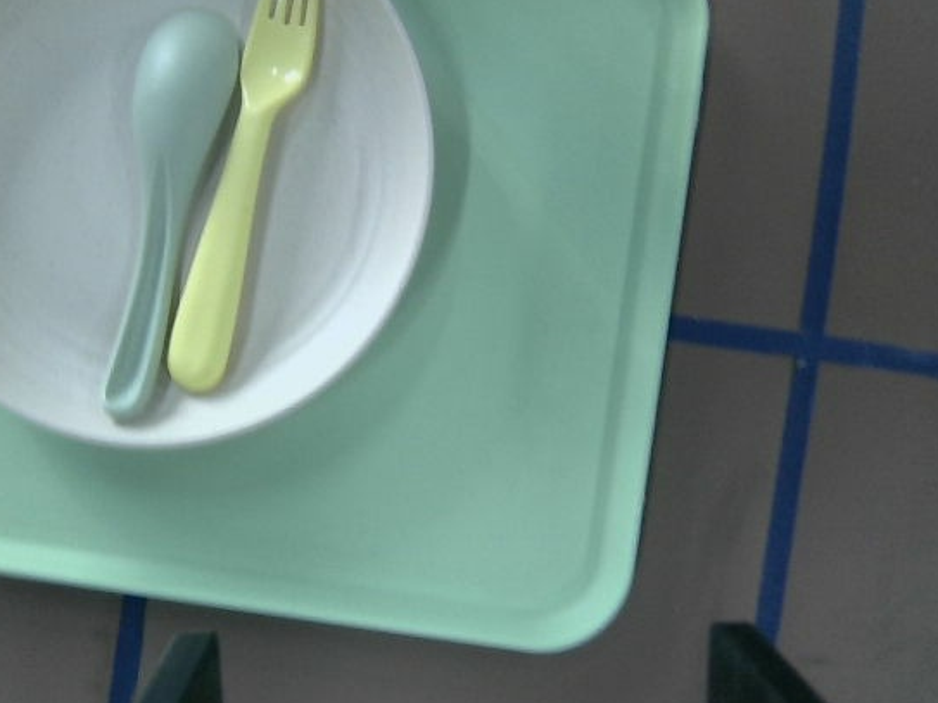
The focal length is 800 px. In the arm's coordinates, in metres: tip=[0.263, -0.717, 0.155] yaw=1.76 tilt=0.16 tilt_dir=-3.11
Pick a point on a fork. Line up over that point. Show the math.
Fork: pixel (278, 52)
Going straight down, the gripper lands at: (425, 528)
Error right in the image ≈ -0.051 m
Error up in the image ≈ 0.180 m
Image right, in the arm's axes = (cos(yaw), sin(yaw)) = (cos(1.76), sin(1.76)) = (-0.188, 0.982)
Image up, in the arm's axes = (-sin(yaw), cos(yaw)) = (-0.982, -0.188)
Move = error right × image right + error up × image up = -0.051 × (-0.188, 0.982) + 0.180 × (-0.982, -0.188) = (-0.167, -0.084) m
New position = tip + move = (0.263, -0.717) + (-0.167, -0.084) = (0.096, -0.801) m
Distance to move = √((-0.167)² + (-0.084)²) = 0.187 m
Lined up before moving (within 0.02 m)? 0.187 ≥ 0.02, so no
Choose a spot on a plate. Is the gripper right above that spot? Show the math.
Plate: pixel (2, 177)
Going straight down, the gripper lands at: (425, 528)
Error right in the image ≈ -0.157 m
Error up in the image ≈ 0.138 m
Image right, in the arm's axes = (cos(yaw), sin(yaw)) = (cos(1.76), sin(1.76)) = (-0.188, 0.982)
Image up, in the arm's axes = (-sin(yaw), cos(yaw)) = (-0.982, -0.188)
Move = error right × image right + error up × image up = -0.157 × (-0.188, 0.982) + 0.138 × (-0.982, -0.188) = (-0.106, -0.180) m
New position = tip + move = (0.263, -0.717) + (-0.106, -0.180) = (0.157, -0.897) m
Distance to move = √((-0.106)² + (-0.180)²) = 0.209 m
Lined up (within 0.02 m)? 0.209 ≥ 0.02, so no
